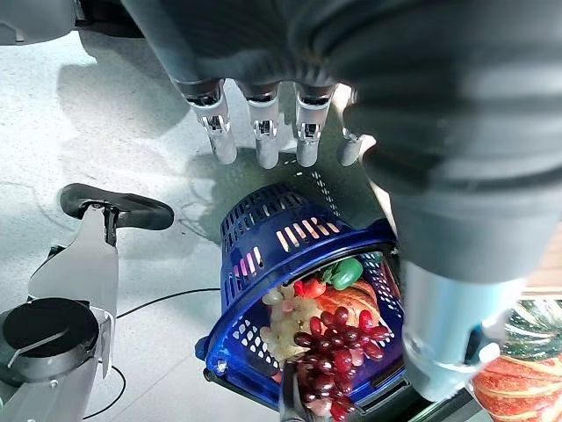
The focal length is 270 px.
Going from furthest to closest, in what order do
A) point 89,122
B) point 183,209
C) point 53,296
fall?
point 183,209, point 89,122, point 53,296

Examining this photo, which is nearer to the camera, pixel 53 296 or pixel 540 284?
pixel 540 284

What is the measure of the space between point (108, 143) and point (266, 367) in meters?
0.53

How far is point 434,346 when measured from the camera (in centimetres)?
7.6

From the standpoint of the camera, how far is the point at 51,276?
1.089 feet

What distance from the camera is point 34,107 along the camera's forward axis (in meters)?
0.49

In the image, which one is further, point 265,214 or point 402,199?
point 265,214

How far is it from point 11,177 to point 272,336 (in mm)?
597

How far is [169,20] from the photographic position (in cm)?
6.3

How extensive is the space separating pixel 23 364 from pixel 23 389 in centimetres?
2.0

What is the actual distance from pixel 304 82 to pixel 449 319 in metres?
0.08

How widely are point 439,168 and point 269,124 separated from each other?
0.12 m

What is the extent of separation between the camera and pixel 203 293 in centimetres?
84.4

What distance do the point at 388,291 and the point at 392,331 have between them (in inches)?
3.61

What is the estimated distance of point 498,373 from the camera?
424mm

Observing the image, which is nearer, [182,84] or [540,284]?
[182,84]

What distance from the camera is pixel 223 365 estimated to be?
0.41 meters

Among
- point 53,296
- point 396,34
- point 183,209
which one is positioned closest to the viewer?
point 396,34

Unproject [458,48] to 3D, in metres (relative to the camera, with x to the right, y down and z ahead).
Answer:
(0.026, -0.027, 0.042)

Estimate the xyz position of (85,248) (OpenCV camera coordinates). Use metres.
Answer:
(-0.294, 0.029, 0.400)

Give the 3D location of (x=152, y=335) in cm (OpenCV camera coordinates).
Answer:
(-43.7, 34.6, 89.0)

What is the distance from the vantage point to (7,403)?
22.0 centimetres

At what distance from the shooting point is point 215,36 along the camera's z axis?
6.6cm
